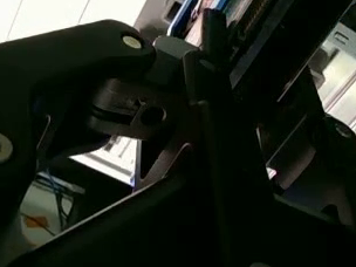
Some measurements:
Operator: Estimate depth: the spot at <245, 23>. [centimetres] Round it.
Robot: 13
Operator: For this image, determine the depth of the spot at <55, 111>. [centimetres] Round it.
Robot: 10
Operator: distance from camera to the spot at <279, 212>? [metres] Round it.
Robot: 0.08
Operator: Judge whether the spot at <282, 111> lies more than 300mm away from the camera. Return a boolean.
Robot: false
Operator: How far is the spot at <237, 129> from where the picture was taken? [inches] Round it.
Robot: 4
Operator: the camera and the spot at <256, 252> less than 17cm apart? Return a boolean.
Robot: true
